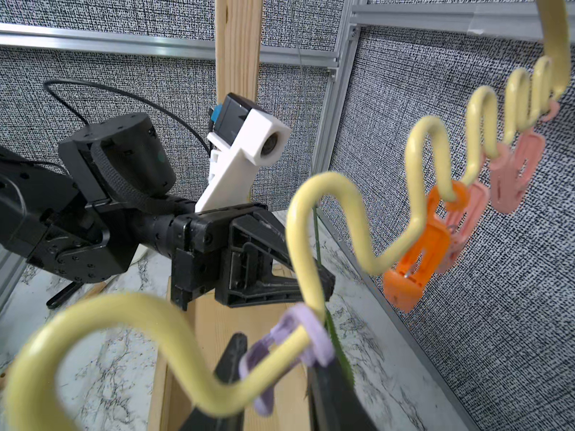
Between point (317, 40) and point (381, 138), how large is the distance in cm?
26.5

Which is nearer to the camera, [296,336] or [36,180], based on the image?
[296,336]

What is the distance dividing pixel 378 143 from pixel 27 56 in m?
0.709

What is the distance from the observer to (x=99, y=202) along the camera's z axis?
0.191 metres

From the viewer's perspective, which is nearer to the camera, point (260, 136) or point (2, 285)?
point (260, 136)

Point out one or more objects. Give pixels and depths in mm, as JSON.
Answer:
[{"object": "purple clip", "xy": [318, 343], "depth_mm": 70}]

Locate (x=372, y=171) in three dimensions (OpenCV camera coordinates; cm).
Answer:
(20.1, -9.9, 58.5)

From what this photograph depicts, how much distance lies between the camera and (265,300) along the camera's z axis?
176 mm

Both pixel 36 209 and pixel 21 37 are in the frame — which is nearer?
pixel 36 209

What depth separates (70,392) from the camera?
34.6 cm

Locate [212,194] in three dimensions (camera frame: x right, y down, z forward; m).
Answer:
(-0.055, -0.015, 0.173)

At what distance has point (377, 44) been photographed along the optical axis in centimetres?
52.2

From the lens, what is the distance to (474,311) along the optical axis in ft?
1.266

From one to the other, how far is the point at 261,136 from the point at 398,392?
455mm

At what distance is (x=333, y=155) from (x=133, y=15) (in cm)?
55.0

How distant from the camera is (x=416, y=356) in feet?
1.524

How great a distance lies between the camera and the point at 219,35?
0.795 feet

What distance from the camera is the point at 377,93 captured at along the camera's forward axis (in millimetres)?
541
